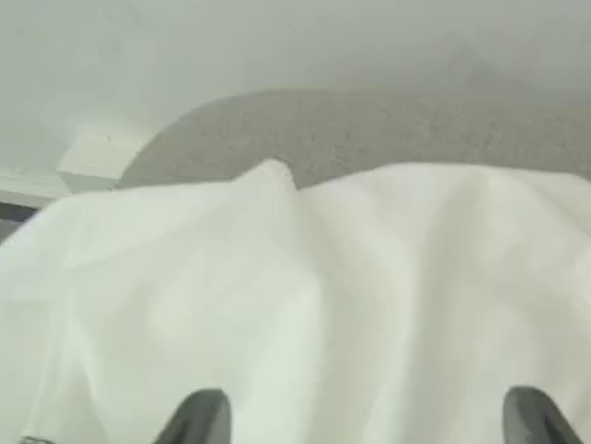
- Is the garment near (368, 282) at less than 300 mm from the camera? True or false?
- True.
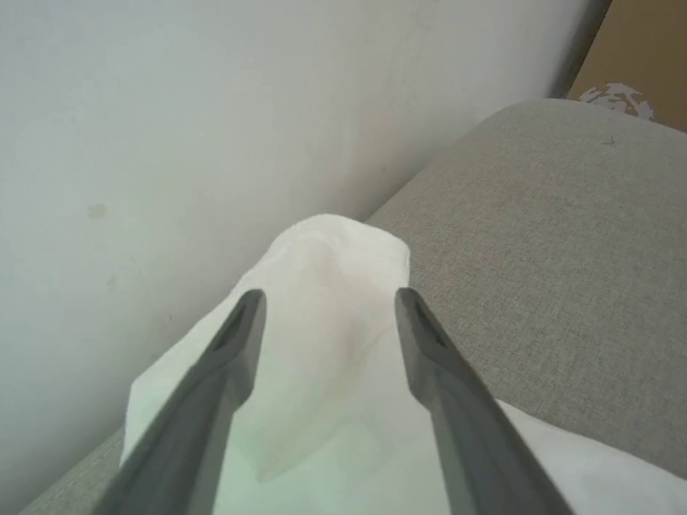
- Is the pale wall near (103, 143) at less than 100 mm from the camera? True or false?
- False.
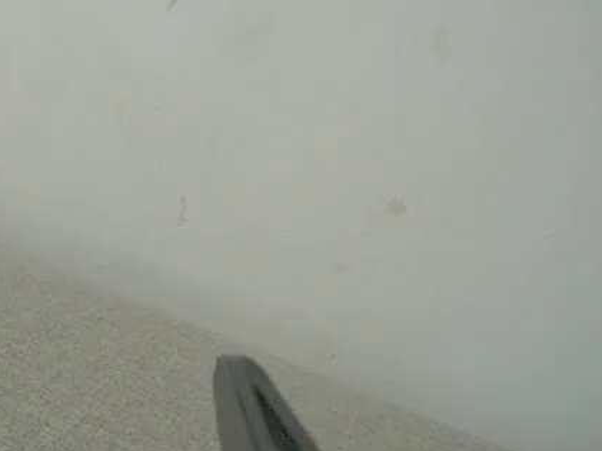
- Is the point at (162, 167) at less than 680 mm from the camera? True or false?
- True.
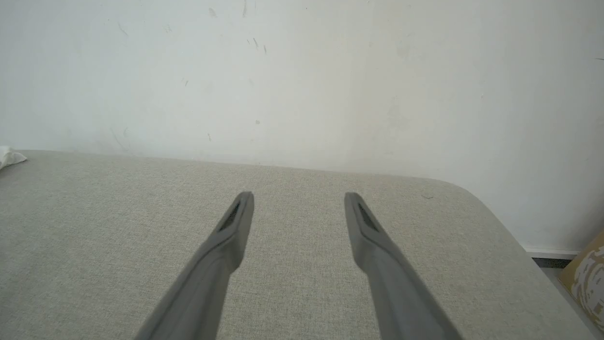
- Is the point at (379, 7) at less than 590 mm from the camera? True or false?
- True.
